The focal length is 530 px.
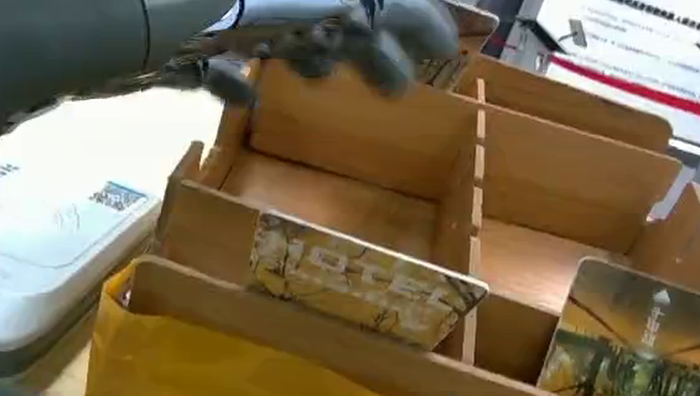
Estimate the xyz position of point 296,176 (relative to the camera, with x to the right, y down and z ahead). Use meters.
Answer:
(-0.026, -0.010, 0.250)

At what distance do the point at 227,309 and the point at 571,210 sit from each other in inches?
7.14

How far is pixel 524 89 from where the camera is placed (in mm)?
259

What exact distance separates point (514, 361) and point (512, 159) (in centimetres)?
10.3

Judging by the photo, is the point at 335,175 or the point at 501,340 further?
the point at 335,175

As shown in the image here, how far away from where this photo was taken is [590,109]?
25.9cm

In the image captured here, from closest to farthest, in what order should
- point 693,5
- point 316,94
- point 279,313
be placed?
point 279,313, point 316,94, point 693,5

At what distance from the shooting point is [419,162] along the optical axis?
25.3 cm

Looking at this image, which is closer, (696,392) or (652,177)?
(696,392)

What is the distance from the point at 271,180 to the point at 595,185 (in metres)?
0.150

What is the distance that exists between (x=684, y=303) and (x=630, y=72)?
482.7 centimetres

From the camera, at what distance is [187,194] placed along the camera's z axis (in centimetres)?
16.8

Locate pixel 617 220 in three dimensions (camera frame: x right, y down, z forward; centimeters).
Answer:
(12.7, 1.1, 26.1)

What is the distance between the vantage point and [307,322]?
14.5 cm

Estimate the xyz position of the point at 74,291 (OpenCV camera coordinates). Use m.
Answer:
(-0.102, 0.035, 0.192)

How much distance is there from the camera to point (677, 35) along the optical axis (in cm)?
428.4

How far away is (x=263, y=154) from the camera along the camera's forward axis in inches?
10.08

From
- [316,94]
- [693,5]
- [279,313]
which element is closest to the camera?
[279,313]

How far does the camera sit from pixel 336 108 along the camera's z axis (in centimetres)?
24.1

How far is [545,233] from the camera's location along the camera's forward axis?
10.51 inches

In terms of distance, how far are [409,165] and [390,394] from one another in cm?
12.6

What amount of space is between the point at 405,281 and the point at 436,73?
5.25 inches

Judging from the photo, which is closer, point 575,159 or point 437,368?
point 437,368
